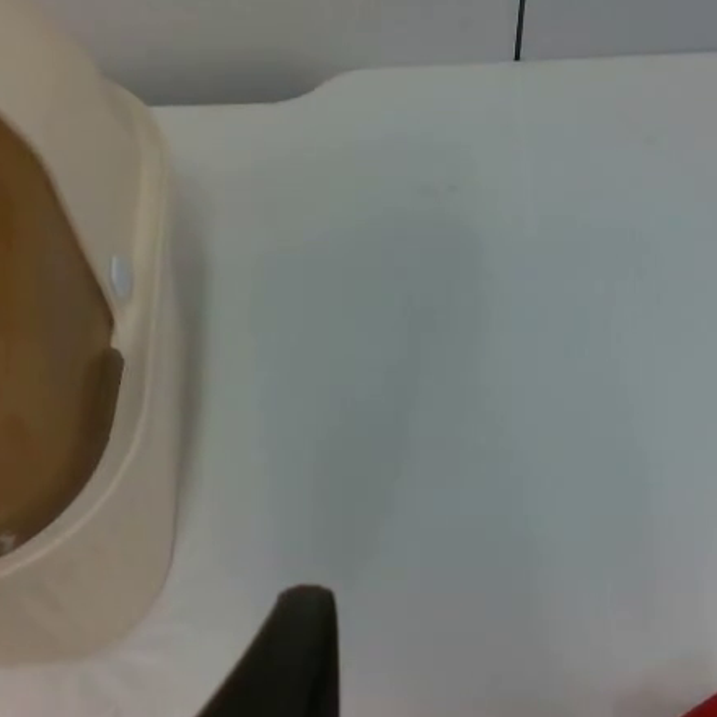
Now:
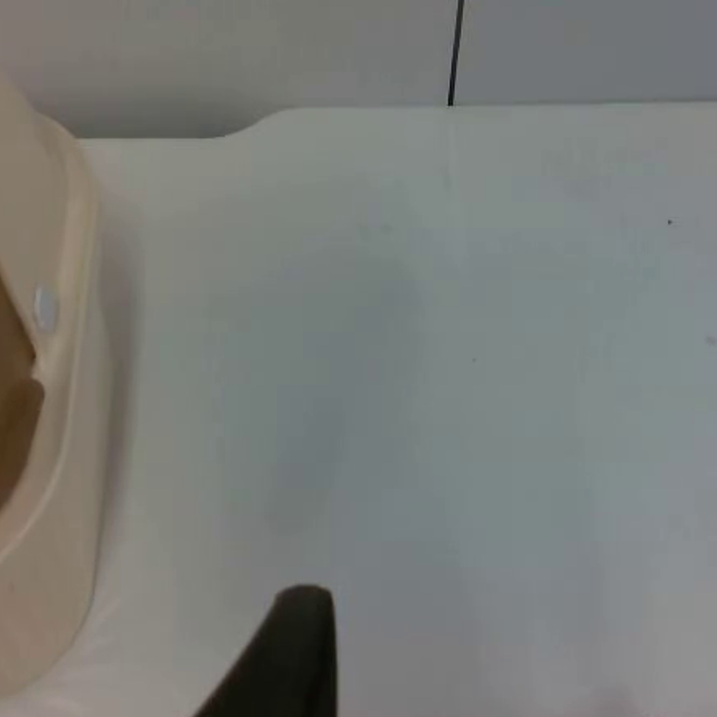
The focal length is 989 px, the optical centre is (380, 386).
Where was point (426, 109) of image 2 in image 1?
[491, 66]
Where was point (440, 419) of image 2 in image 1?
[512, 382]
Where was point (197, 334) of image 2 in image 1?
[267, 300]
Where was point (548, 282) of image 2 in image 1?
[621, 240]
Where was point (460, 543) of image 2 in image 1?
[533, 506]
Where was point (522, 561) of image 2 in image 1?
[597, 524]
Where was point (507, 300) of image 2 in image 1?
[579, 260]
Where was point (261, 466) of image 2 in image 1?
[333, 431]
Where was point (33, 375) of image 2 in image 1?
[112, 344]
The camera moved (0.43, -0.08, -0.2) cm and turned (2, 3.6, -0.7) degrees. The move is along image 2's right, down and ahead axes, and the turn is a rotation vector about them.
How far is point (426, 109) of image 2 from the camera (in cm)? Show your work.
Same point in image 1: (491, 66)
Lens distortion: small
Without the rotation = (491, 66) rotated by (-2, -3.6, 0.7) degrees = (431, 106)
Parallax in x = 431 - 426 = 5 px, too small to triangulate
Depth ~ 68.2 cm
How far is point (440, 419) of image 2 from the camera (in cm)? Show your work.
Same point in image 1: (512, 382)
Lens distortion: small
Without the rotation = (512, 382) rotated by (-2, -3.6, 0.7) degrees = (449, 418)
Parallax in x = 449 - 440 = 9 px, too small to triangulate
Depth ~ 53.3 cm
